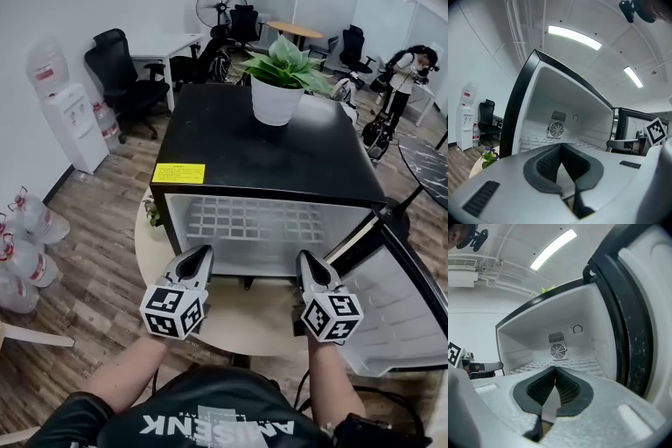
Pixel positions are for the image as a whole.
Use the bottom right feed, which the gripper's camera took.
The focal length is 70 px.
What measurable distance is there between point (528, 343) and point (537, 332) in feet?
0.295

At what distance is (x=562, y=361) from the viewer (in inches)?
13.55

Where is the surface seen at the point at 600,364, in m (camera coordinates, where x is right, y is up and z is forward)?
(0.124, -0.086, 0.176)

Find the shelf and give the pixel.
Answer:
(563, 365)

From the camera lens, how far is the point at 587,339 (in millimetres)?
302

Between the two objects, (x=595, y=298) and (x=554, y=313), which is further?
(x=554, y=313)

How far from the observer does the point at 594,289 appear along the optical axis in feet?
0.337

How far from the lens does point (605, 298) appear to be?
0.305 feet

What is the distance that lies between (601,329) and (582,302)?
3.15 inches

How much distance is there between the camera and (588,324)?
277 mm

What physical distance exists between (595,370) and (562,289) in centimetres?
23.2

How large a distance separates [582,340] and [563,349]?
0.362 feet

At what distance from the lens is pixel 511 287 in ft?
4.715

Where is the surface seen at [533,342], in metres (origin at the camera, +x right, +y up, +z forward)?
(-0.174, -0.045, 0.406)

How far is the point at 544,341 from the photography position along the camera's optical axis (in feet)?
1.240

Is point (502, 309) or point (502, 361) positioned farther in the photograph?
point (502, 309)

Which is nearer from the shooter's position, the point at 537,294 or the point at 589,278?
the point at 589,278

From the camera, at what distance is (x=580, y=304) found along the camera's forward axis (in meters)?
0.166
